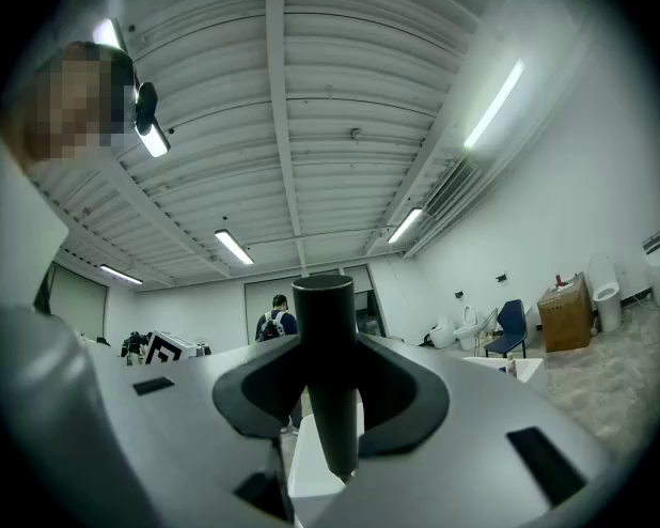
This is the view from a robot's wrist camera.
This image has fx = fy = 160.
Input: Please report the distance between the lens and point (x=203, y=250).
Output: 2.59m
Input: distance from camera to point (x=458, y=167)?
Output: 1.77m
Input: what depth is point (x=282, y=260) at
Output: 3.94m
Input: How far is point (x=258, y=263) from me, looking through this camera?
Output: 3.82m
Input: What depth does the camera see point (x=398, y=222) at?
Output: 3.20m
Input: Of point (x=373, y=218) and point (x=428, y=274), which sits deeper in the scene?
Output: point (x=428, y=274)
